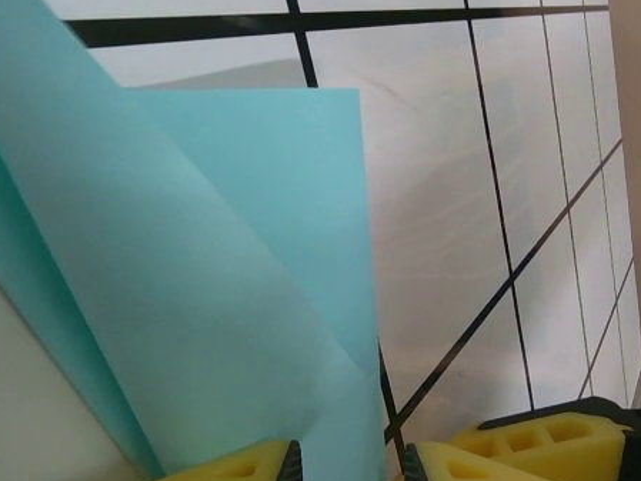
Query: how far apart pixel (60, 227) and pixel (458, 214)
A) 210 mm
B) 134 mm
C) 329 mm
Result: B
Query: Checking: how far is pixel (247, 194) from my camera right now?
A) 202 mm
B) 106 mm
Result: B
Query: Estimate the distance between the camera and pixel (456, 244).
A) 854 mm
B) 393 mm
C) 83 mm
D) 181 mm
Result: D
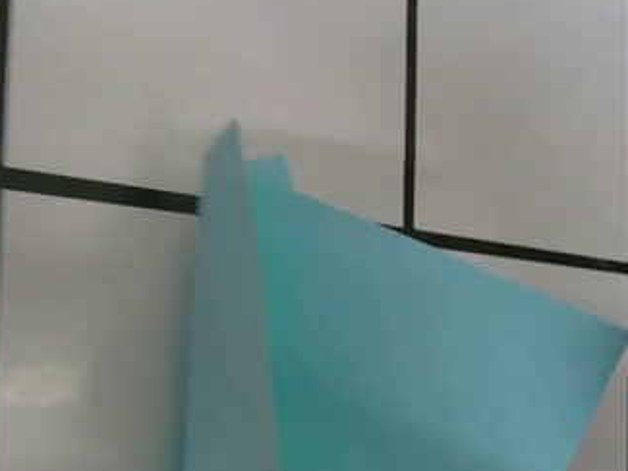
Query: how far apart pixel (315, 211) and pixel (140, 329)
A) 224 mm
B) 483 mm
C) 104 mm
D) 48 mm
Result: D
Query: Checking: how far is pixel (62, 460) from my camera right now?
A) 130 mm
B) 80 mm
Result: A
Query: Estimate the distance between the camera and pixel (627, 431).
A) 243 mm
B) 525 mm
Result: A
